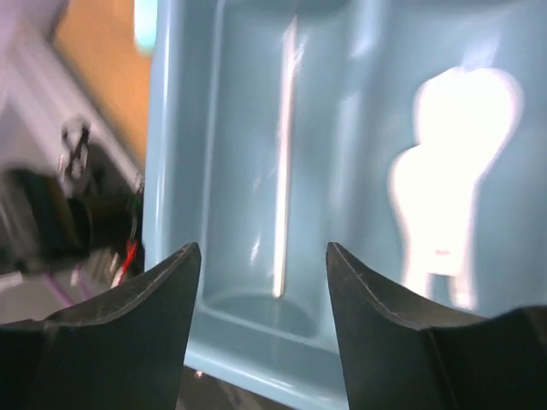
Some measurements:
camera-to-spot at (211,242) distance (cm)	27.8
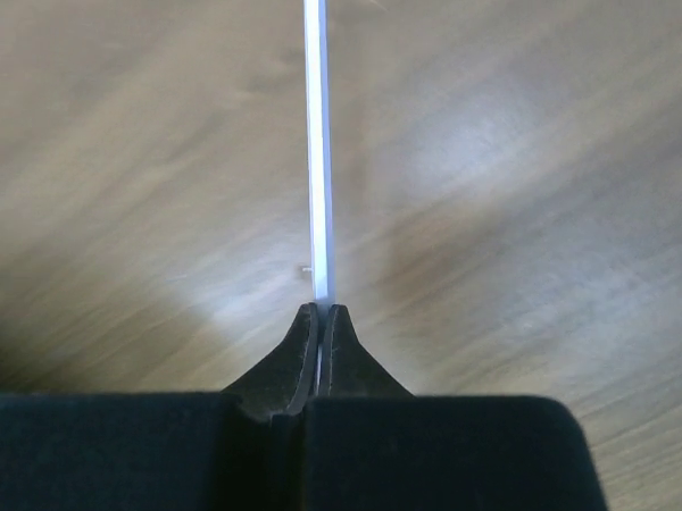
camera-to-spot at (610,203) distance (cm)	18.1
